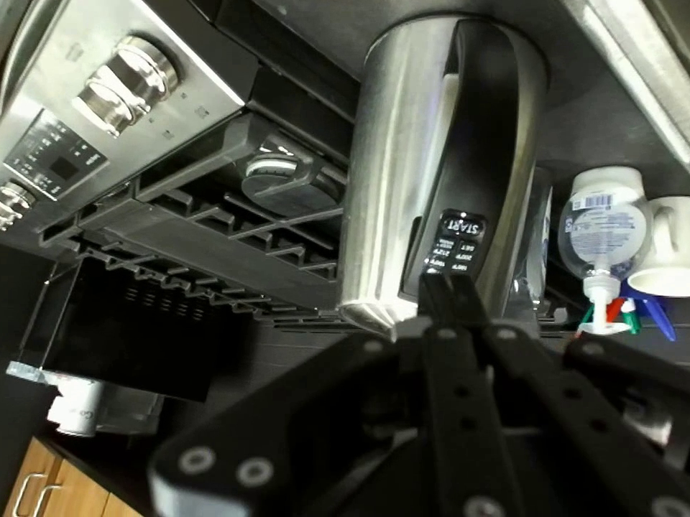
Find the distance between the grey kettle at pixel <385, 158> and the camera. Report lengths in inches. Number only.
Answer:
15.6
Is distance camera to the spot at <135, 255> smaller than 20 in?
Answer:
No
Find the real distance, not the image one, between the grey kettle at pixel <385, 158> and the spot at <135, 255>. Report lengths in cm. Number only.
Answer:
69.0
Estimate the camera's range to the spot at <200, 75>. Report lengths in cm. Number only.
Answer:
41.1
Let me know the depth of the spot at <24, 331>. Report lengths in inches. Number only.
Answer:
63.2
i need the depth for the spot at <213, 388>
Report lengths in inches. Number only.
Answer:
54.5
